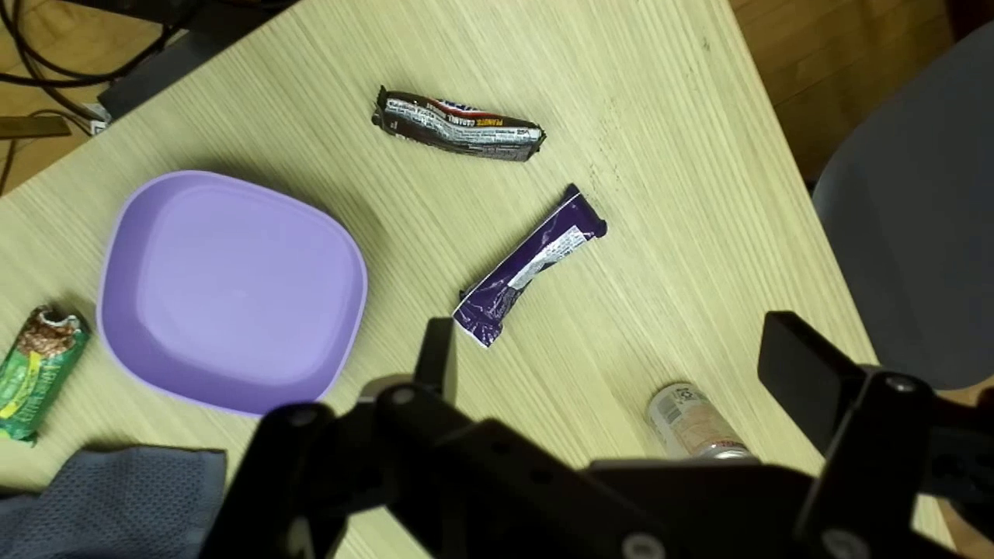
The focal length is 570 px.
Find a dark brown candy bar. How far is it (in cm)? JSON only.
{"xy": [459, 126], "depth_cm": 41.7}
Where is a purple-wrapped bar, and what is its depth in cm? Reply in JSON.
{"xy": [530, 265], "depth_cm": 44.7}
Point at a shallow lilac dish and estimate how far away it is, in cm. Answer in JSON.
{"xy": [233, 290], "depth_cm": 45.4}
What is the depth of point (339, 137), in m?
0.429
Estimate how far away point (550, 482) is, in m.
0.081
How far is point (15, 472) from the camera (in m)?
0.483
